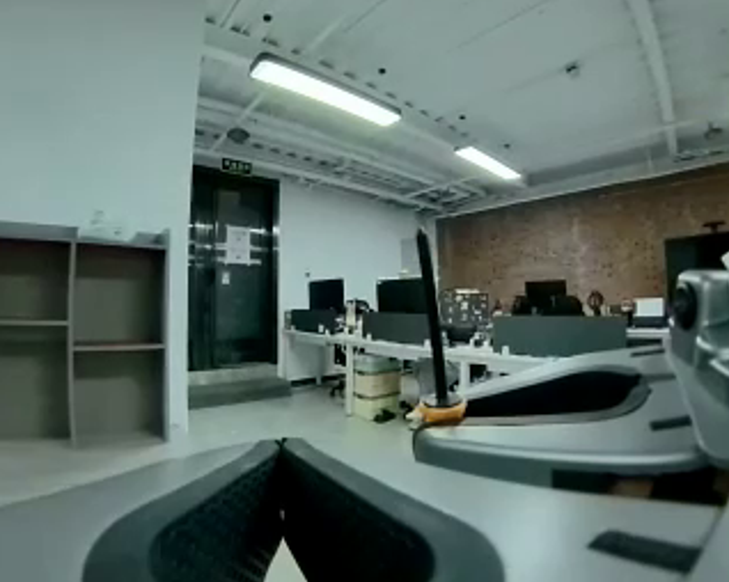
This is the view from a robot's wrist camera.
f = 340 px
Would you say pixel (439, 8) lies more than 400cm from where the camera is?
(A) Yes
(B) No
B
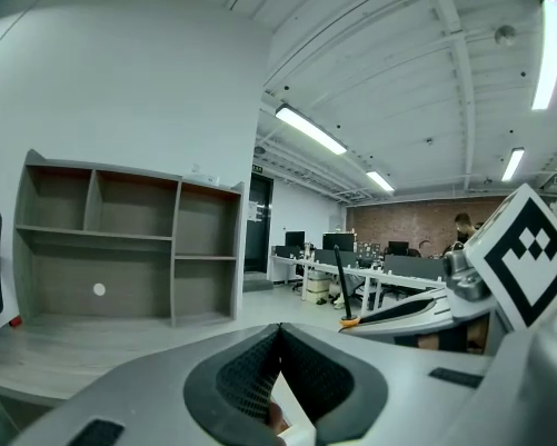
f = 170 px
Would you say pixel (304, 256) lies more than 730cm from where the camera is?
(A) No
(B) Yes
A
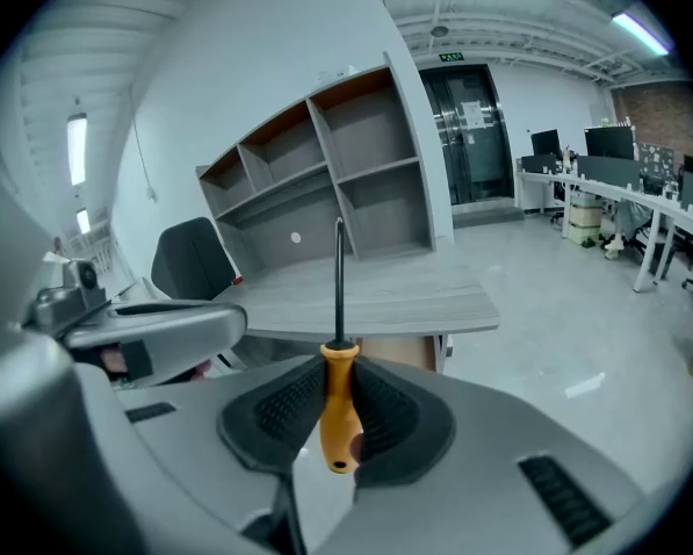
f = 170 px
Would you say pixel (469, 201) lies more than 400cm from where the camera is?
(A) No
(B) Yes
A
